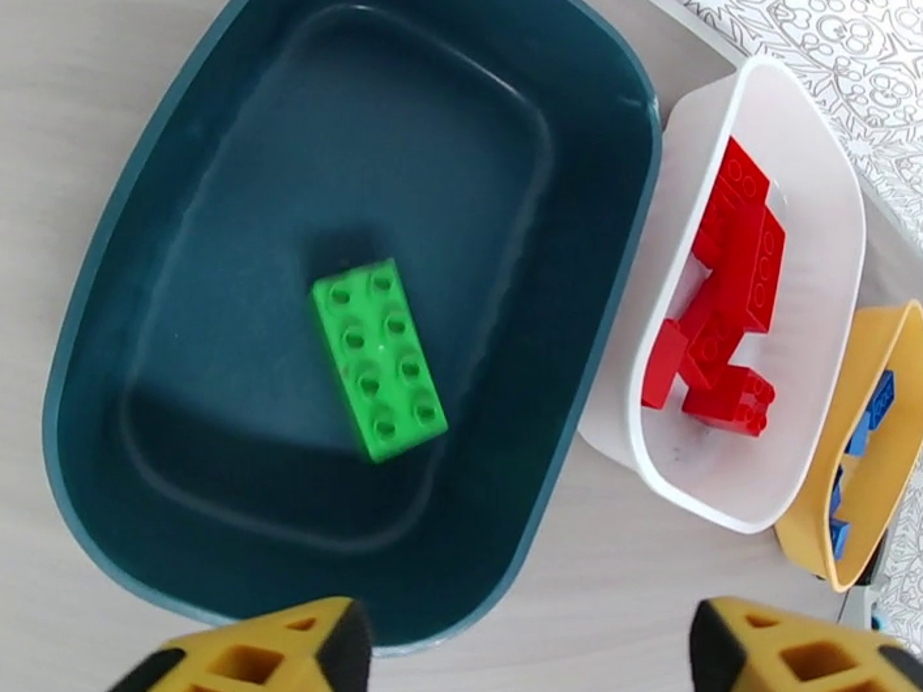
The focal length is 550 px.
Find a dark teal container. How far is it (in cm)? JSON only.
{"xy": [586, 312], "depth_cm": 19.4}
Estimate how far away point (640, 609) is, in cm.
31.6
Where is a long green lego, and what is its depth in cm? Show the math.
Location: (379, 359)
Edges: (350, 269), (408, 448)
Size in pixels = sqrt((408 - 350)**2 + (448 - 269)**2) = 188 px
Physical size ~ 6.5 cm
Distance from the camera = focal length * physical size / size in pixels = 550 * 6.5 / 188 = 19.0 cm
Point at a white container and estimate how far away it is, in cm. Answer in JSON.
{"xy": [824, 208], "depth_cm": 31.0}
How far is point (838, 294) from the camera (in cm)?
30.2
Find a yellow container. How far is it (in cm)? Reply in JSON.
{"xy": [888, 508], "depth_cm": 39.6}
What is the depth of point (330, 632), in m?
0.074
